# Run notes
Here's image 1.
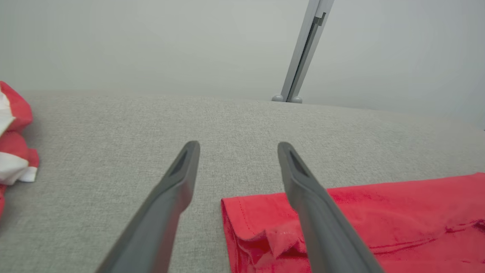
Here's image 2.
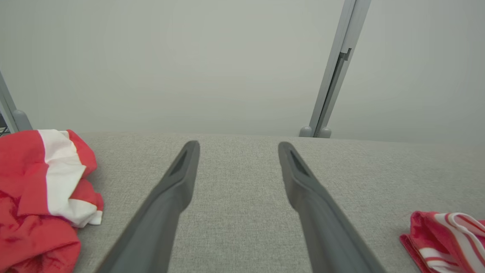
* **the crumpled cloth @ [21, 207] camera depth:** 0.180 m
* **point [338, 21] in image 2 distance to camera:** 0.542 m
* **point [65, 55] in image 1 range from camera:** 0.544 m
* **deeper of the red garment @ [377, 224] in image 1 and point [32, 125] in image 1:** point [32, 125] in image 1
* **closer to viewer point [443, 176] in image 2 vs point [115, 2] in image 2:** point [443, 176] in image 2
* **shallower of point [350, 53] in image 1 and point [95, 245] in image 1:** point [95, 245] in image 1
